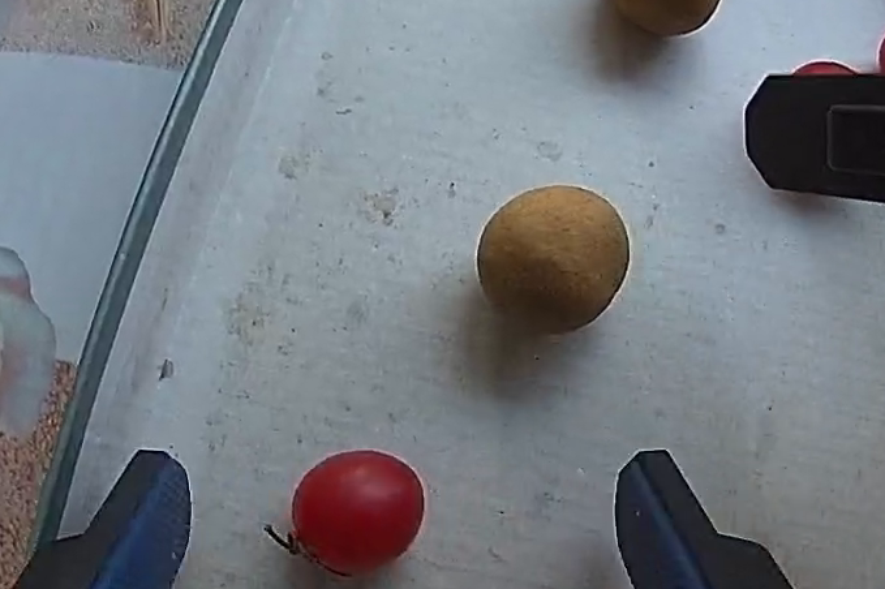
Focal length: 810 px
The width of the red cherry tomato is 2.0 cm.
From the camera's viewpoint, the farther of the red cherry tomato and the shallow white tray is the shallow white tray.
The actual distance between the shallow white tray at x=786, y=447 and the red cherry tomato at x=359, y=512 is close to 8.2 cm.
